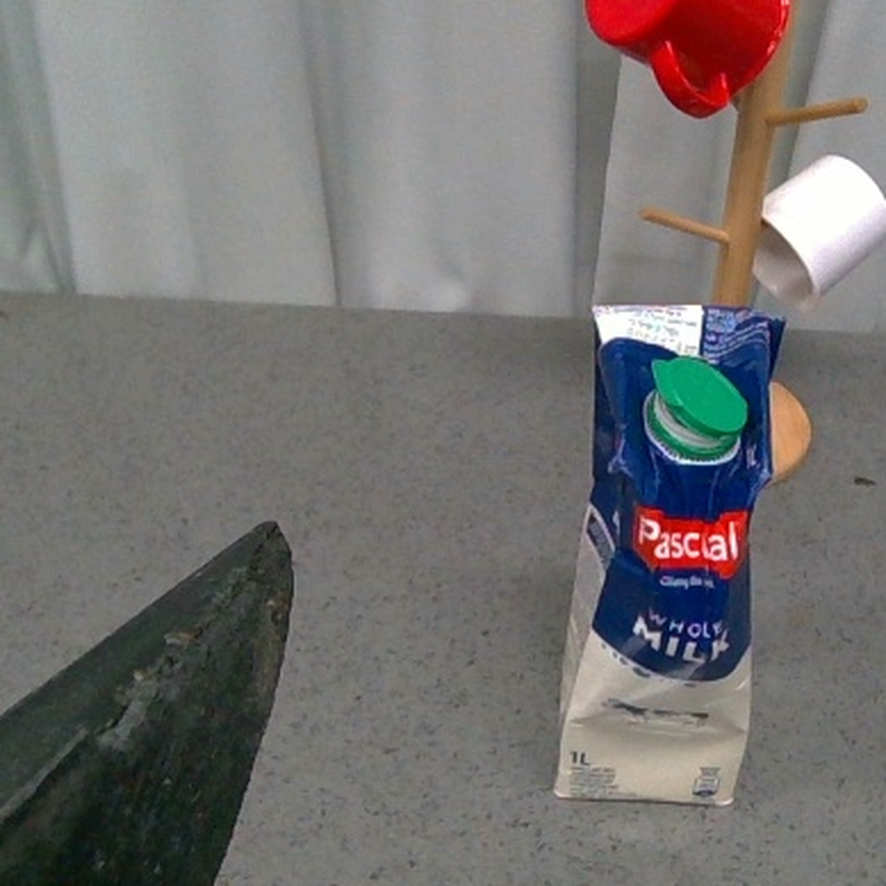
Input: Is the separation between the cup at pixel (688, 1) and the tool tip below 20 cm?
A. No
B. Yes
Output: A
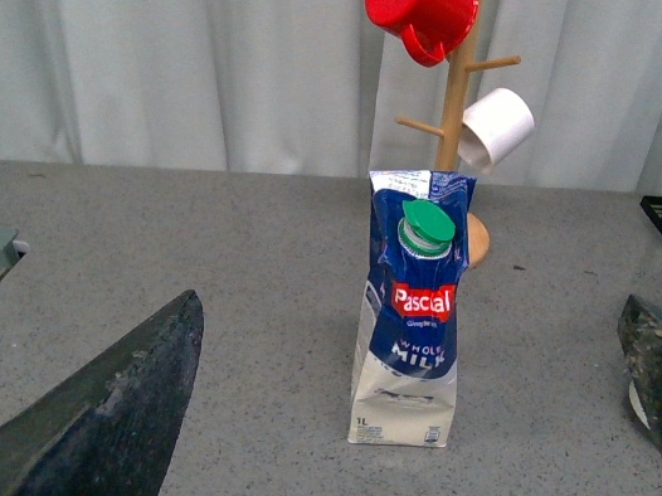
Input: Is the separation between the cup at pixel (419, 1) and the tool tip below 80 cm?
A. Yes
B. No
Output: A
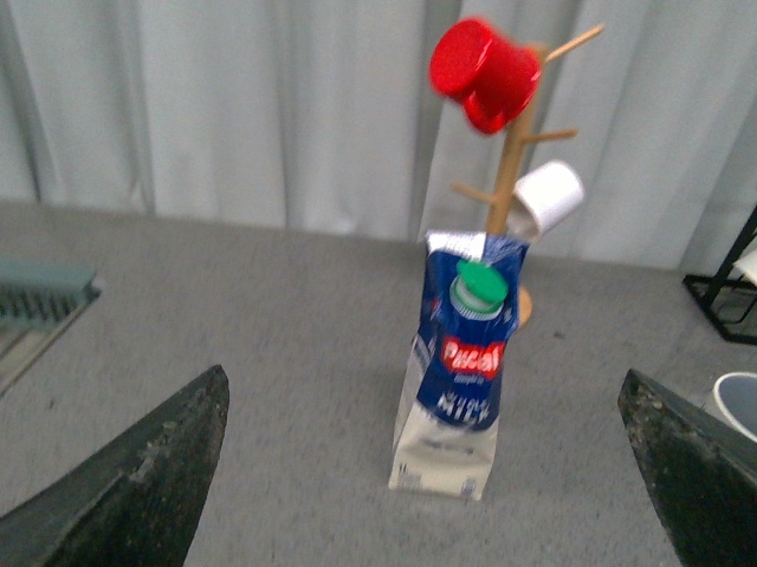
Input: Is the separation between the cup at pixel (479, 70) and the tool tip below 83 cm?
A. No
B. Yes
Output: B
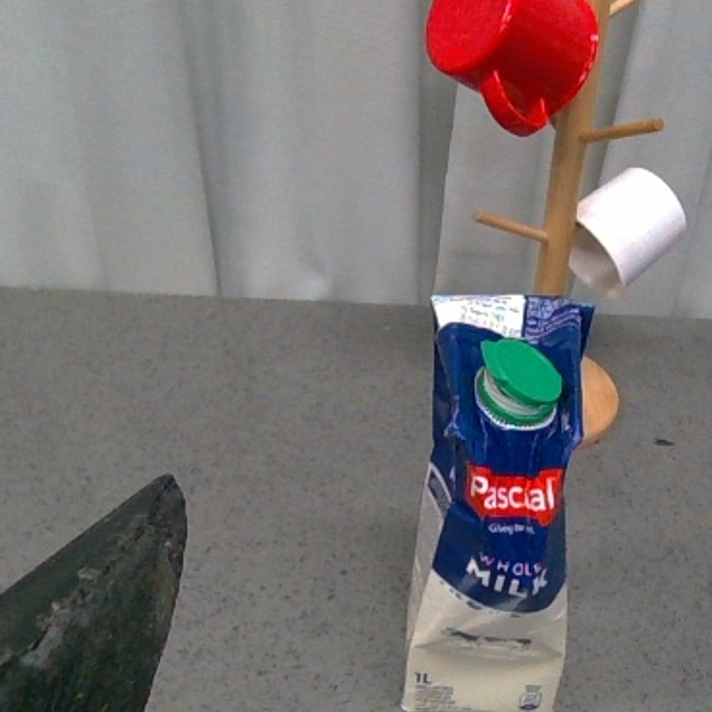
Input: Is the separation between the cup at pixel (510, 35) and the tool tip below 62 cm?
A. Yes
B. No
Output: A
